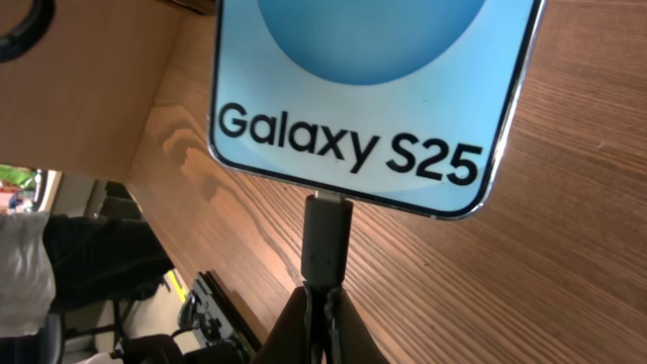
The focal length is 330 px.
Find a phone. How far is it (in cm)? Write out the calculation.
Position in the image: (367, 86)
Edges: (212, 89), (514, 111)
Size in the image = sqrt((514 - 212)**2 + (111 - 89)**2) = 303 px
Actual size ~ 6.8 cm
Depth = focal length * actual size / size in the image = 330 * 6.8 / 303 = 7.4 cm
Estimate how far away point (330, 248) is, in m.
0.086
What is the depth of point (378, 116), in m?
0.072
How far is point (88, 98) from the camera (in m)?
0.617
